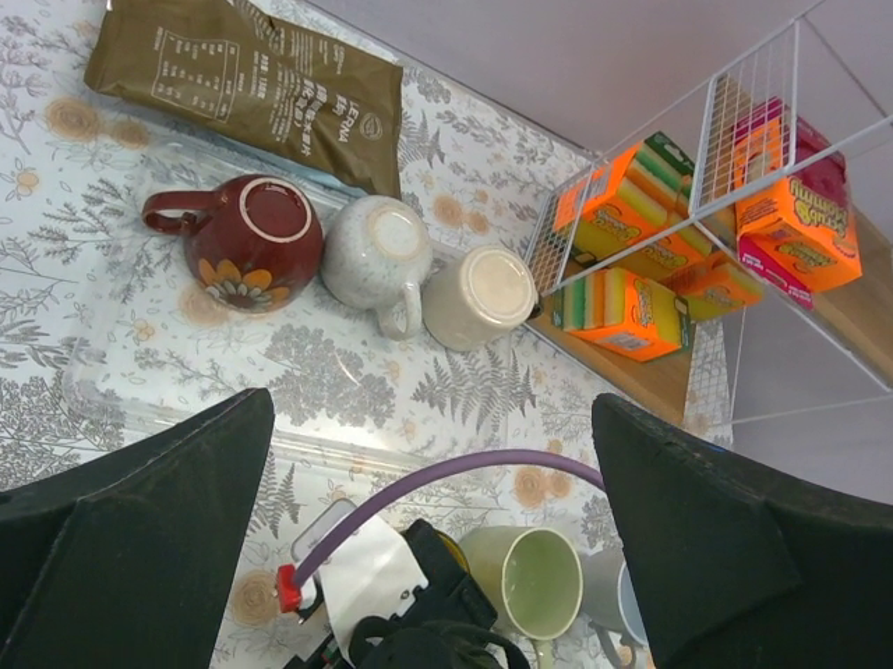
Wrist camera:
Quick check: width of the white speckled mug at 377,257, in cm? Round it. Approx. 9 cm
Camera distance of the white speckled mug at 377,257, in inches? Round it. Approx. 18 in
